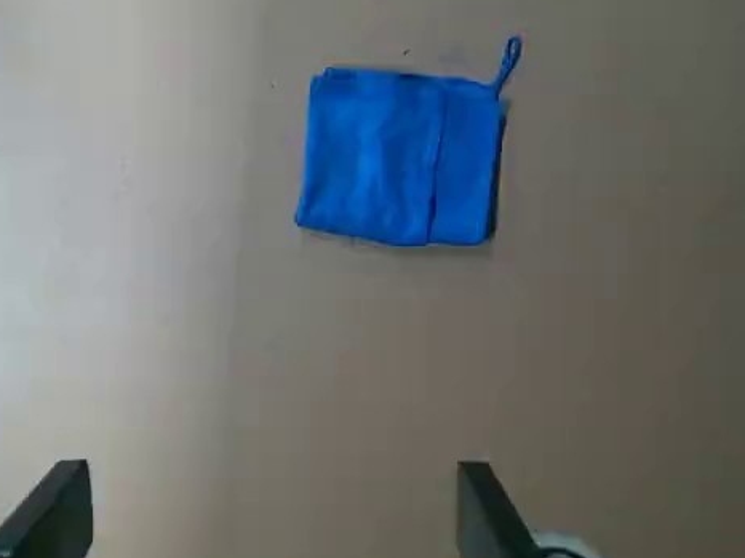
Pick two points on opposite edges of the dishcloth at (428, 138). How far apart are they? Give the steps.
True size: about 17.8 cm
Edge pixels: (305, 127), (502, 146)
Apparent size = sqrt((502 - 305)^2 + (146 - 127)^2) = 198 px
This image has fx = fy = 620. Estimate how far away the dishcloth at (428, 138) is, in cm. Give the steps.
Depth = focal length * true size / apparent size = 620 * 17.8 / 198 = 55.7 cm
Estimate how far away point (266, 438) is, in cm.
60.6
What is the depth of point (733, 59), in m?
0.542
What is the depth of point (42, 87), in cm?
55.9
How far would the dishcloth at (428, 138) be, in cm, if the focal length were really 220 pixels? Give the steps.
Depth = focal length * true size / apparent size = 220 * 17.8 / 198 = 19.8 cm
